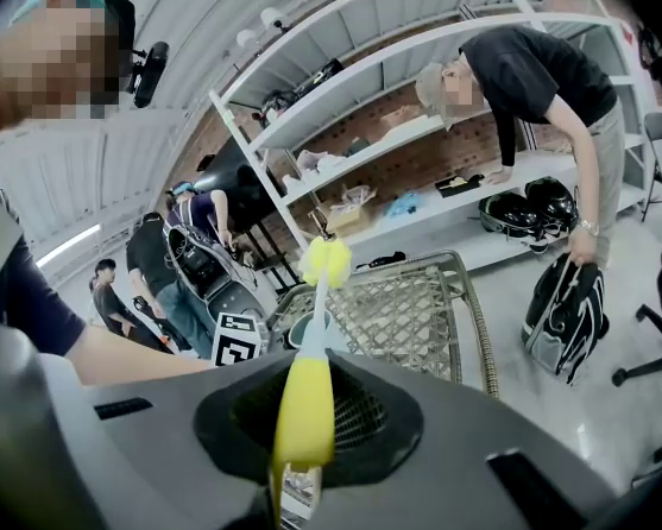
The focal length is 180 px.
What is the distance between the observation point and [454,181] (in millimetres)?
910

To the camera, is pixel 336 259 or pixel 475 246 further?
pixel 475 246

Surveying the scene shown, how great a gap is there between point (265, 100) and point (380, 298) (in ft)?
4.34

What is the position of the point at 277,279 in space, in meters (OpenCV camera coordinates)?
(-0.625, 0.178, 2.044)

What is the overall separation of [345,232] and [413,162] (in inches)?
33.63

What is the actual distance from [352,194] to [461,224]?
3.194ft

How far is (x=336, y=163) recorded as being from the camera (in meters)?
0.88

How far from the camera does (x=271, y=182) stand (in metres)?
1.11

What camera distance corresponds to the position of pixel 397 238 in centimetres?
160.9

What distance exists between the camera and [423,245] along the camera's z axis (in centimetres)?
138.5

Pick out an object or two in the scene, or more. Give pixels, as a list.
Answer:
- person [528,87]

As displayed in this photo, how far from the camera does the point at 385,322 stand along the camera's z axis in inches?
15.10

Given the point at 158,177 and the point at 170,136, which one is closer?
the point at 170,136

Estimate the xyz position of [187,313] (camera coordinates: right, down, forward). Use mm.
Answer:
(-1184, 414, 1207)

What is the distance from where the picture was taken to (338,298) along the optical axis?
54.6cm

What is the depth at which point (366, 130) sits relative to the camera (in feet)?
3.99

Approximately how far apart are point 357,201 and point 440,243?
735 millimetres

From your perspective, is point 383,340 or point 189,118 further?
point 189,118
